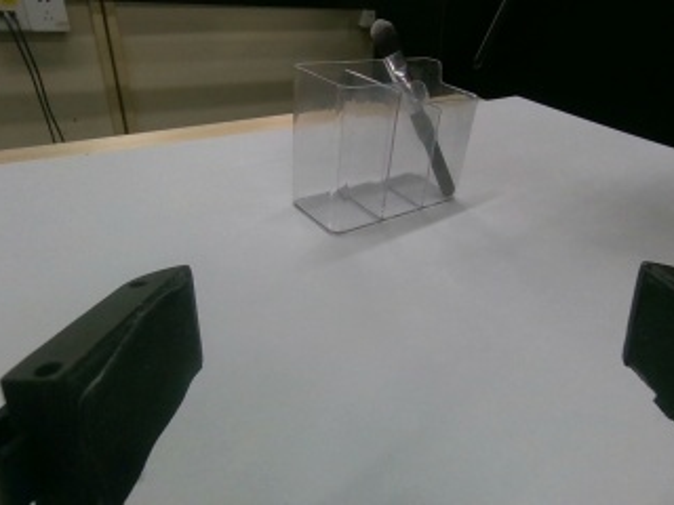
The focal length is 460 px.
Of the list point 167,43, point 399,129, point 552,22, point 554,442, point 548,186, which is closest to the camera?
point 554,442

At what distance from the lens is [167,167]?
0.385m

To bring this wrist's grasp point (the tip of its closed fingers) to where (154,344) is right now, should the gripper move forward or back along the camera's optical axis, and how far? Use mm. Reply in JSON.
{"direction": "back", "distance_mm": 37}

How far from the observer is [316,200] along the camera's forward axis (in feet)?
1.045

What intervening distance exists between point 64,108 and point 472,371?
4.714 feet

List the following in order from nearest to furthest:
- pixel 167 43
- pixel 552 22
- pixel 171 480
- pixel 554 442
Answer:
1. pixel 171 480
2. pixel 554 442
3. pixel 552 22
4. pixel 167 43

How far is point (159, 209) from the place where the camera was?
32.8cm

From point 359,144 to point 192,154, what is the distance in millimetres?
190

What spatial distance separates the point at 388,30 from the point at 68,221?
0.833ft

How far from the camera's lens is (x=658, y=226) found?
0.364 m

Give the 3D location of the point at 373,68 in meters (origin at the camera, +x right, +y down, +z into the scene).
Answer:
(0.027, -0.135, 0.333)

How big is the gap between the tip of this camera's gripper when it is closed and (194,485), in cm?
11.6

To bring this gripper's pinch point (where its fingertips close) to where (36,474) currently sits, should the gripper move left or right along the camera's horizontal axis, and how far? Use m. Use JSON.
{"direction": "left", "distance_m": 0.055}

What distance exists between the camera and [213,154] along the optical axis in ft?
1.360

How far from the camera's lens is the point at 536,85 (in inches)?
41.75

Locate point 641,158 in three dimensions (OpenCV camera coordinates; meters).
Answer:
(0.350, -0.108, 0.501)

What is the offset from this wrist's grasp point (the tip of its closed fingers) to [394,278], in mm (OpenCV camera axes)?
(19, 9, 167)

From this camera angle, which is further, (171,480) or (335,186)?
(335,186)

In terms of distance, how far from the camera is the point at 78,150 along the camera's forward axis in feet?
1.488

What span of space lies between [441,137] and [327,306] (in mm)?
156

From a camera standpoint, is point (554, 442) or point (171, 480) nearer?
point (171, 480)

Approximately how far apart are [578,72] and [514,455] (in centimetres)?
101.8

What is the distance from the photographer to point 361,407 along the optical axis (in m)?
0.198

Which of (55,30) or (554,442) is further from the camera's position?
(55,30)

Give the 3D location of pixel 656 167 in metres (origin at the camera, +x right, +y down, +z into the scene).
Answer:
(0.355, -0.095, 0.482)

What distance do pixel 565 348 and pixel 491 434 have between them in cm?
7.8

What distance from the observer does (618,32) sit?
0.865 metres
